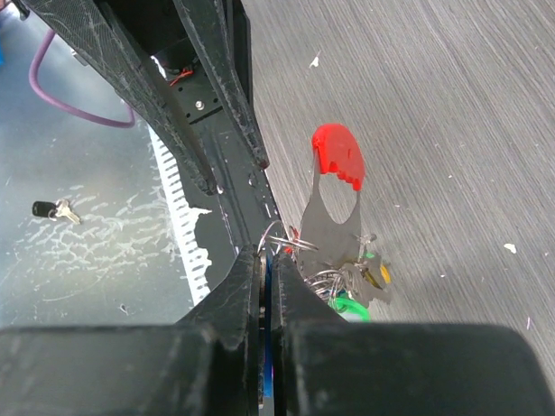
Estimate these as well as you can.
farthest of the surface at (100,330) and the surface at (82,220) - The surface at (82,220).
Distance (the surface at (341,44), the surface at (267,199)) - 194 millimeters.
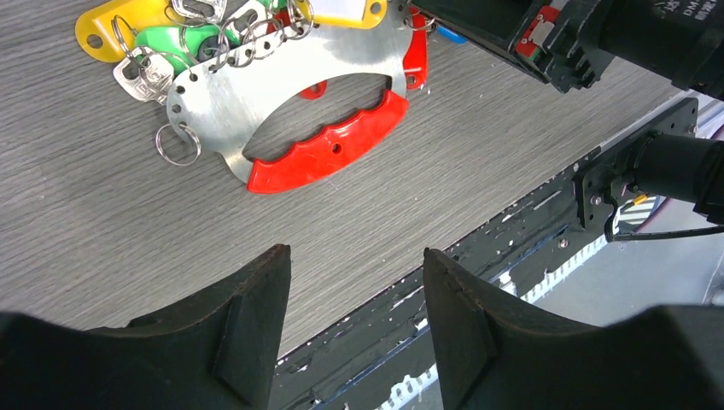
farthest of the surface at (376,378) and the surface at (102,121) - The surface at (376,378).
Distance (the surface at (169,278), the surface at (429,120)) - 199 millimeters.
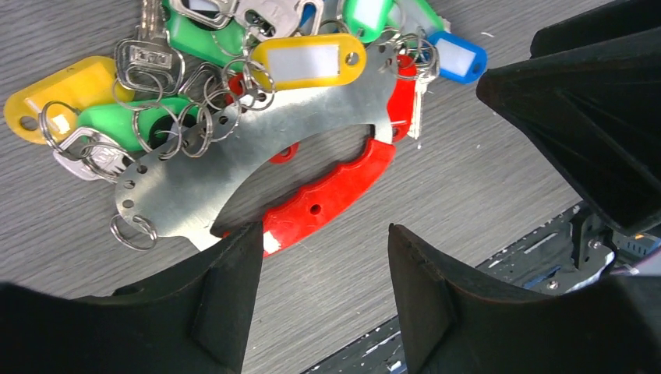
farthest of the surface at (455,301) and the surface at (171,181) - The surface at (171,181).
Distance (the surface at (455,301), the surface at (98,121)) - 148 millimeters.
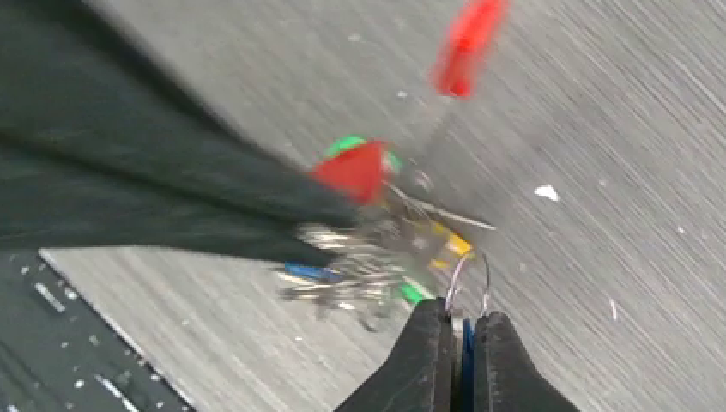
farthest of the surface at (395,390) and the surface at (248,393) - The surface at (248,393).
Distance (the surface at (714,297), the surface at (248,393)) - 229 millimeters.
